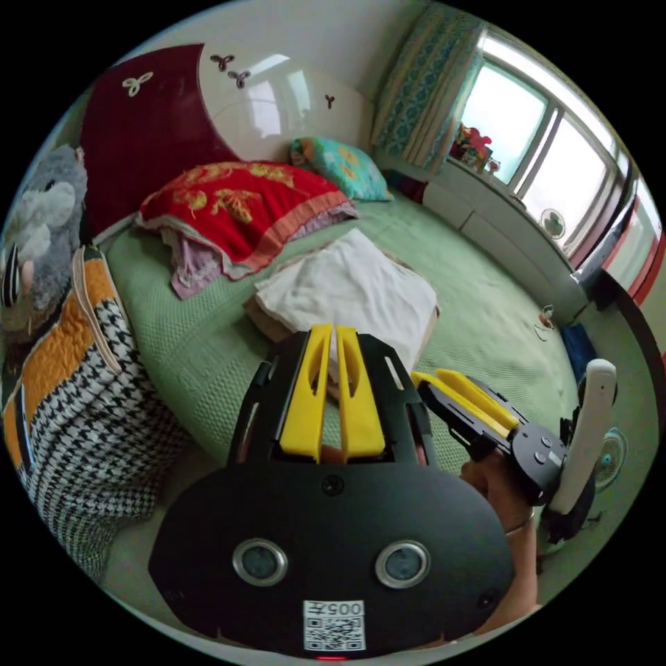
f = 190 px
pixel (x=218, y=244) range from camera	34.6 cm
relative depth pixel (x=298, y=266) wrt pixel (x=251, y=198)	-5.5 cm
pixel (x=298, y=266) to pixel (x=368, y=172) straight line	94.7 cm
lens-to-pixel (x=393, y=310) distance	37.8 cm
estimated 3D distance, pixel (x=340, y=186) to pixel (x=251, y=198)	45.7 cm
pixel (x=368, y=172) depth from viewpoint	82.8 cm
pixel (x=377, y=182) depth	90.9 cm
